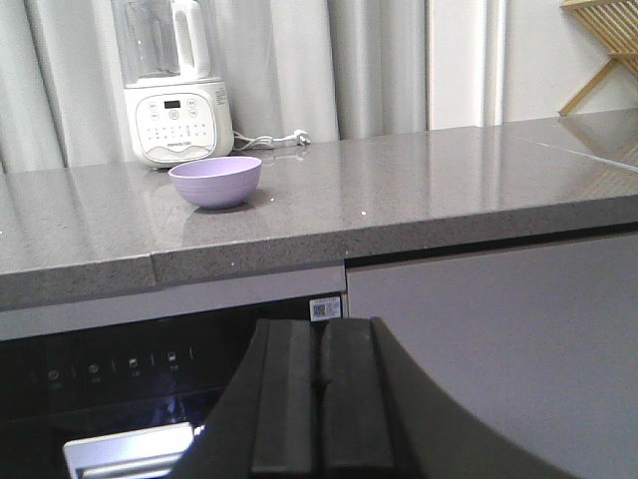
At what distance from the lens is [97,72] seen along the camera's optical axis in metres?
1.11

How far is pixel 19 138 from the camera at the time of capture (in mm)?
1122

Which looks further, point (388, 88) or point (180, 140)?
point (388, 88)

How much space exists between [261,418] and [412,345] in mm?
614

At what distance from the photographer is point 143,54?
1022 millimetres

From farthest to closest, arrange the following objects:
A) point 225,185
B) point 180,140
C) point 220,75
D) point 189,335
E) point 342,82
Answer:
point 342,82 → point 220,75 → point 180,140 → point 225,185 → point 189,335

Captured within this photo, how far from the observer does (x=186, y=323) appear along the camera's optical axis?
617 millimetres

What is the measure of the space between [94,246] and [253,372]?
576 mm

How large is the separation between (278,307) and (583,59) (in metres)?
1.06

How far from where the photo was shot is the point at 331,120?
3.870 ft

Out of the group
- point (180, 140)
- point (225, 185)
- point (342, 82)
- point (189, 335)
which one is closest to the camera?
point (189, 335)

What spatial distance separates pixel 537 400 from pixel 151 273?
566 millimetres

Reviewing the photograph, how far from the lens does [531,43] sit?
119.8 centimetres

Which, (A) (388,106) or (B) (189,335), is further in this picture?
(A) (388,106)

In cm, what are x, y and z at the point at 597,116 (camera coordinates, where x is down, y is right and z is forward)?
(-25.8, 67.0, 120.3)

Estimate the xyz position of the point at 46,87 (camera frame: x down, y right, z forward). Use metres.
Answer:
(-0.301, -0.603, 1.105)

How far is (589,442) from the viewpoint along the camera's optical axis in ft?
2.49

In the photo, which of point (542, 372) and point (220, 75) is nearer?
point (542, 372)

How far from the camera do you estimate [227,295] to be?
612 millimetres

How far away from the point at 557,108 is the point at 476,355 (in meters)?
0.84

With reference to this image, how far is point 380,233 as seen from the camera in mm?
601

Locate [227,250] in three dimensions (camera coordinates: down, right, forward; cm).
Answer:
(3.3, -10.7, 58.2)

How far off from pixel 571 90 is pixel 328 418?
1.38m
